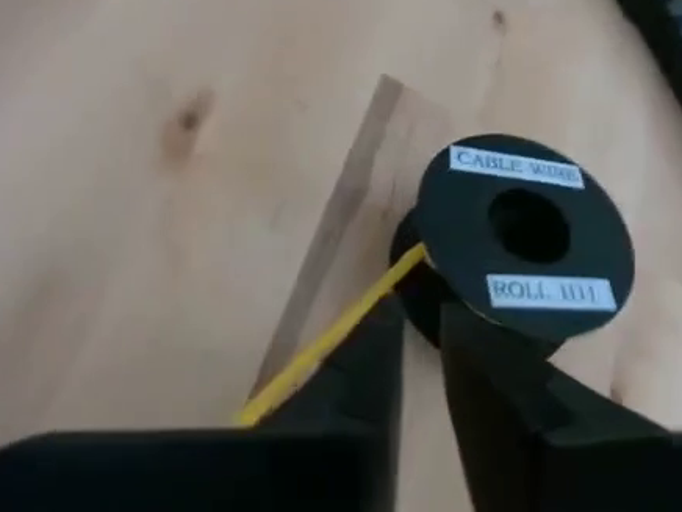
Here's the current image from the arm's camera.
Relative to the TCP, is the small black spool off to the right?
Yep.

how much further does the gripper need to advance to be level with the small black spool
Give it in mm. No need to be exact.
Approx. 52 mm.

